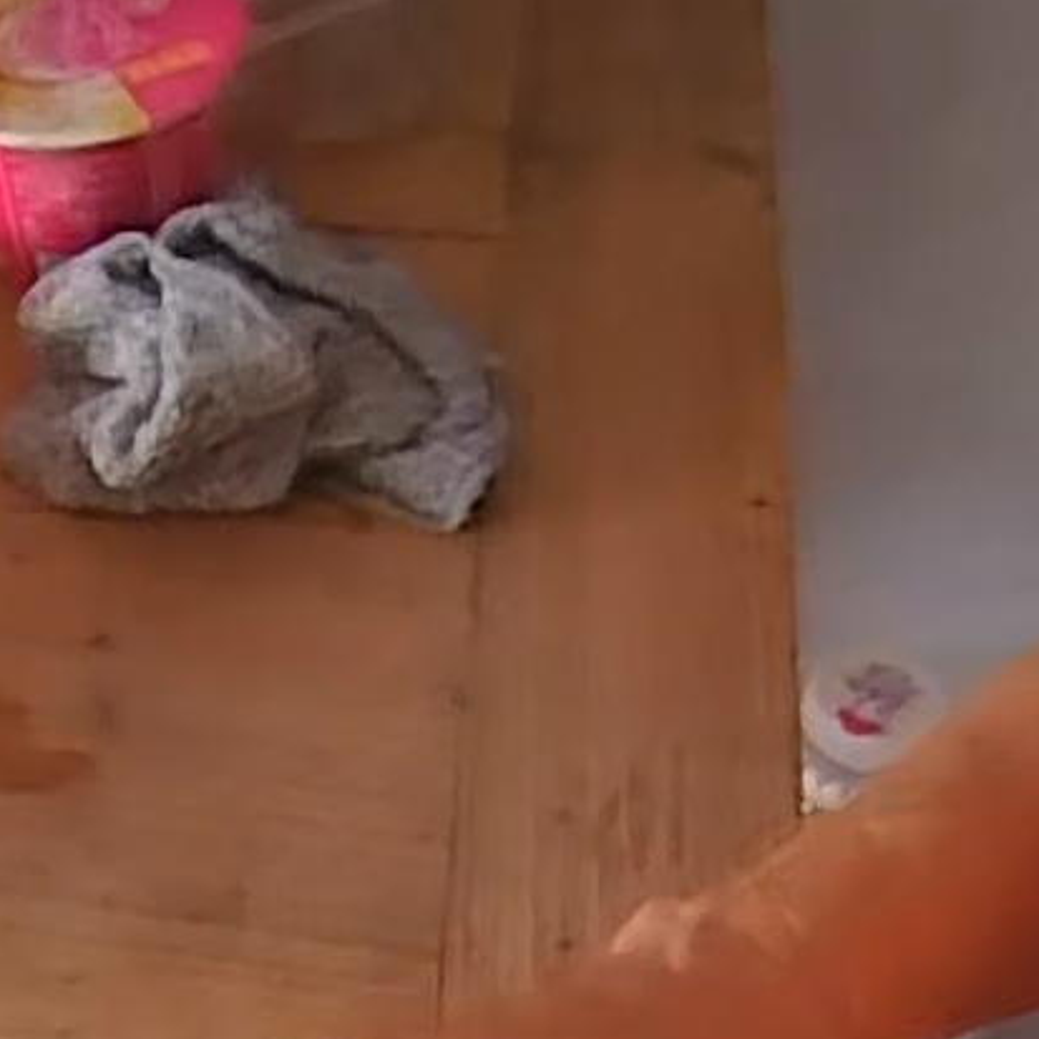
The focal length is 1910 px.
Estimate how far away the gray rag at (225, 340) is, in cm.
51.2
